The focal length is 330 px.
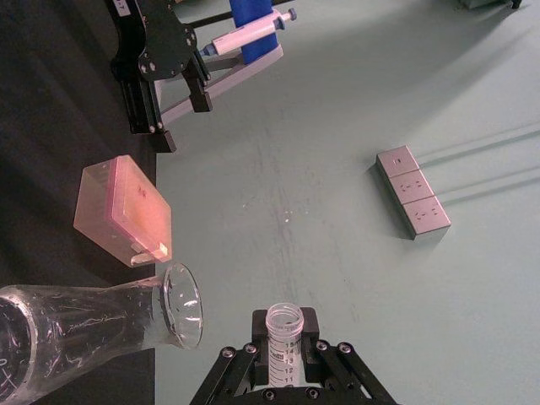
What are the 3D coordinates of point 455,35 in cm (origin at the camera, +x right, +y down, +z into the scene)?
(63.5, -57.1, 112.1)

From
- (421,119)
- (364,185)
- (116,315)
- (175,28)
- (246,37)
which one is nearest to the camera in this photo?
(116,315)

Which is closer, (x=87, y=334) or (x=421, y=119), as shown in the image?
(x=87, y=334)

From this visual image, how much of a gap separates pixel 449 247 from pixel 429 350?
238 millimetres

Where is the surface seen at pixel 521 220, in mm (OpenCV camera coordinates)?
(589, 40, 767)

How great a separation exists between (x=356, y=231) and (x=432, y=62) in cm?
66.3

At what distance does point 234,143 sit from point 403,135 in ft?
1.651

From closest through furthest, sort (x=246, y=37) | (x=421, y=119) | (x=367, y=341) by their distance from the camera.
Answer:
(x=246, y=37)
(x=367, y=341)
(x=421, y=119)

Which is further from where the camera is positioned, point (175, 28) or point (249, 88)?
point (249, 88)

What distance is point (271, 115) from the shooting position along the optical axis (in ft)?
3.555

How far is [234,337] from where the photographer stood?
2.463 feet

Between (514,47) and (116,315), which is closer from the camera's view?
(116,315)

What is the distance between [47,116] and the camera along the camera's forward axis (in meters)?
0.335

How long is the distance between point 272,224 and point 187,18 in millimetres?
1128

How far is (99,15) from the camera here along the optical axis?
1.658 ft

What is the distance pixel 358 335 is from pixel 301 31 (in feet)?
3.651

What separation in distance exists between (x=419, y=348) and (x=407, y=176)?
40.4 centimetres

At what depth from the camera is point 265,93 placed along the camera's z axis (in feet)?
3.739

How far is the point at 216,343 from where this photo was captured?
750 millimetres

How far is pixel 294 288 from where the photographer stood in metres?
0.785

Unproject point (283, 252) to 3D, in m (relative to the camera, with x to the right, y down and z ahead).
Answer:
(0.038, 0.124, 0.835)

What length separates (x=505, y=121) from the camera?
91.1cm

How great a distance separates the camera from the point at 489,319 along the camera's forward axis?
26.68 inches
